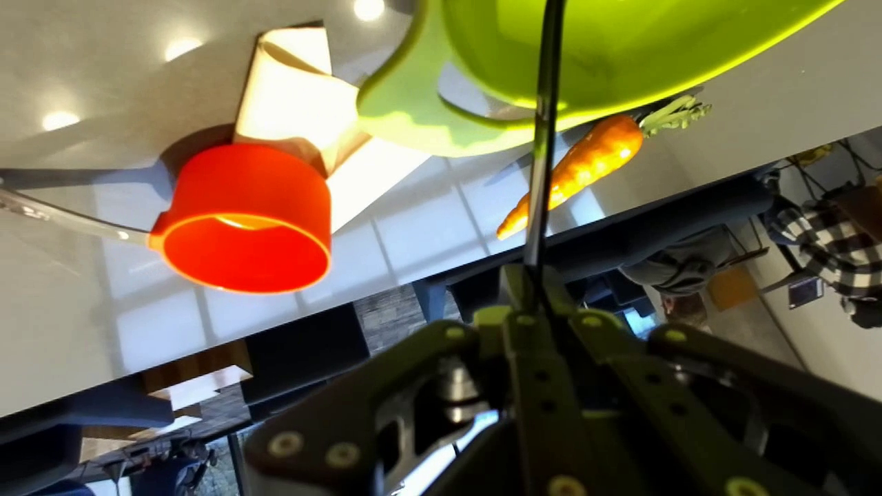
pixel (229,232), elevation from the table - 2 cm.
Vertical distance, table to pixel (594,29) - 5 cm.
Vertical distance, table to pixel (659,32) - 7 cm.
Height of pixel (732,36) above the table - 8 cm.
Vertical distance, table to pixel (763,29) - 9 cm.
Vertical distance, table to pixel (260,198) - 4 cm.
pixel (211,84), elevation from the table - 0 cm.
